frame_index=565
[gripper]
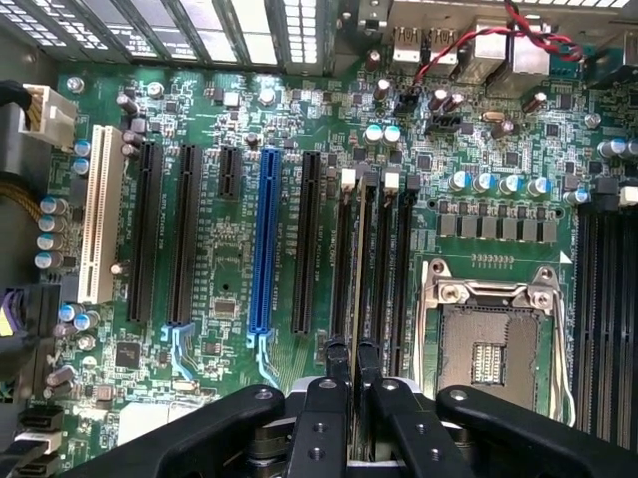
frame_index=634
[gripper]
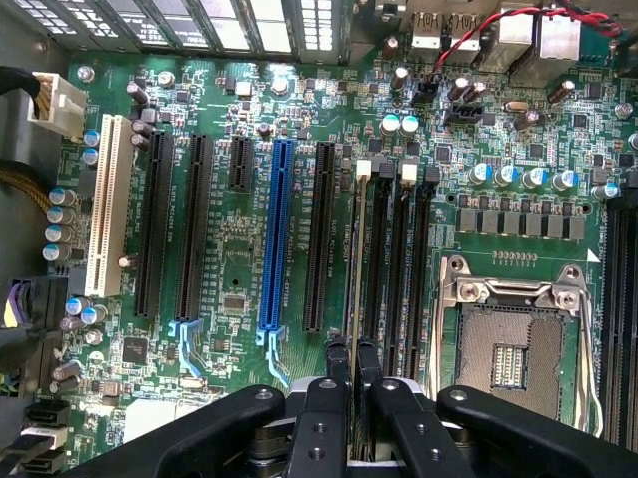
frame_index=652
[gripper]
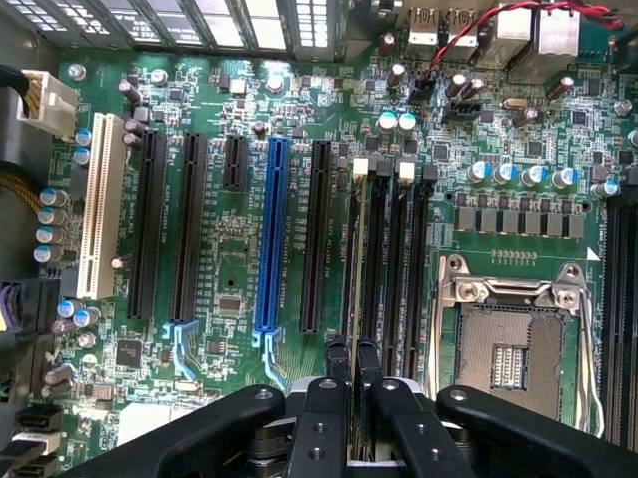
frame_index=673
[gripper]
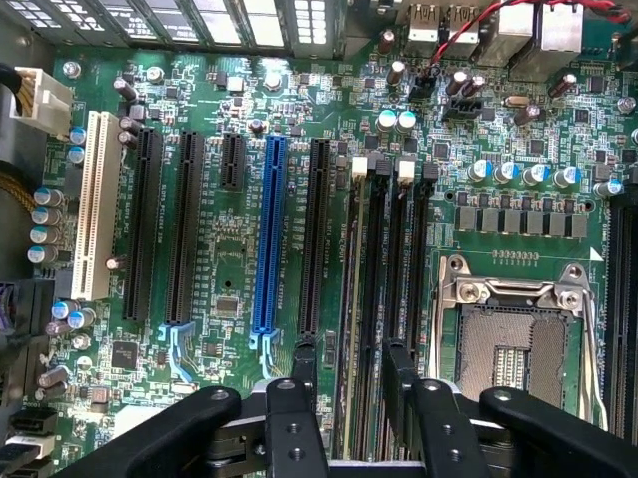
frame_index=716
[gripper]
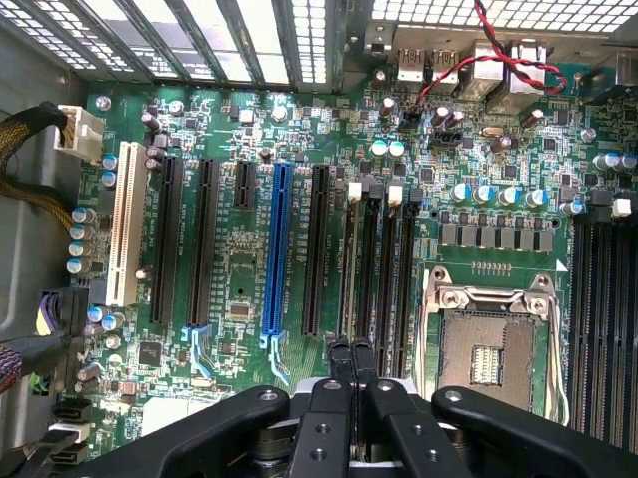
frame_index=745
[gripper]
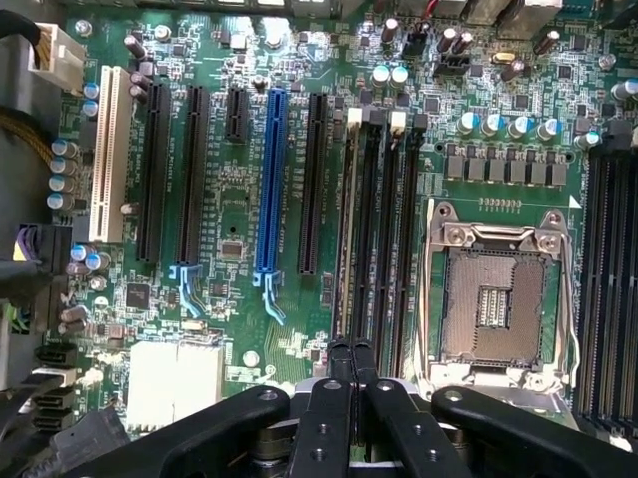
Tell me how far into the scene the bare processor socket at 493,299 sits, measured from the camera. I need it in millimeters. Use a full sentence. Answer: The bare processor socket at 493,299 is at a depth of 198 millimetres.
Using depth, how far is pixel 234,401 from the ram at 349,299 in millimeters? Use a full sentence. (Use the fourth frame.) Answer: The distance from pixel 234,401 to the ram at 349,299 is 94 millimetres.
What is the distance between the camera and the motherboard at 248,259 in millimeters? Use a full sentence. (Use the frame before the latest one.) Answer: The motherboard at 248,259 has a depth from the camera of 216 millimetres.
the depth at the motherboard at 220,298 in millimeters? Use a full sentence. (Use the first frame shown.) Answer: The motherboard at 220,298 appears at a camera distance of 199 millimetres.
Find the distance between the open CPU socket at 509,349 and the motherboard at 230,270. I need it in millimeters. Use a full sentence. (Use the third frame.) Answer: A straight line from the open CPU socket at 509,349 to the motherboard at 230,270 would be 138 millimetres long.
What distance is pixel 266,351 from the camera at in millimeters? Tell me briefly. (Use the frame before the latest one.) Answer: The distance from the camera to pixel 266,351 is 212 millimetres.
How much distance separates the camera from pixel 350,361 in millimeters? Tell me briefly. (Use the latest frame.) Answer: The z-distance from the camera to pixel 350,361 is 137 millimetres.
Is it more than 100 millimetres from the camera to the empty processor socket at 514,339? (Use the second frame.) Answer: yes
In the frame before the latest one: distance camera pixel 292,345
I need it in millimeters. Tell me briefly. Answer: The camera is separated from pixel 292,345 by 212 millimetres.
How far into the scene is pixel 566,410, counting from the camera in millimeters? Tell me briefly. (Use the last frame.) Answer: Measured from the camera, pixel 566,410 is 189 millimetres away.
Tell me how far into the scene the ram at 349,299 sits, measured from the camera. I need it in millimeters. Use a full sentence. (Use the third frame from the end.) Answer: As far as I can tell, the ram at 349,299 is 184 millimetres from the camera.
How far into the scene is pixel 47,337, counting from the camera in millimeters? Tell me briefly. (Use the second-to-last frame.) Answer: Pixel 47,337 lies at roughly 157 millimetres from the camera.
